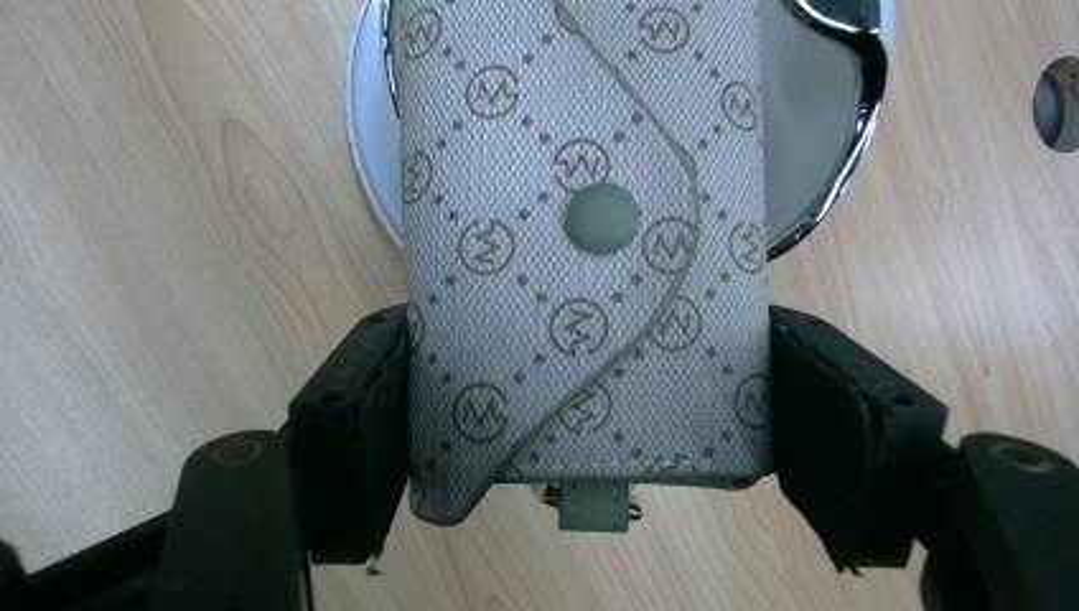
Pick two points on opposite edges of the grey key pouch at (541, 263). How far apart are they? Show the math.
Physical size ≈ 4.9 cm
Opposite edges: (409, 267), (765, 258)
Apparent size = √((765 - 409)² + (267 - 258)²) = 356 px
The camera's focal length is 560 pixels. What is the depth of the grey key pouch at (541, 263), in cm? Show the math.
Depth = focal length · physical size / apparent size = 560 · 4.9 / 356 = 7.7 cm
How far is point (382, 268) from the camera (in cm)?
21.3
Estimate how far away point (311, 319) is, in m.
0.209
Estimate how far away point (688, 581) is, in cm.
26.1
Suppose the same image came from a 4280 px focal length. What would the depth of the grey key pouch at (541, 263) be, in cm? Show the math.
Depth = focal length · physical size / apparent size = 4280 · 4.9 / 356 = 58.9 cm
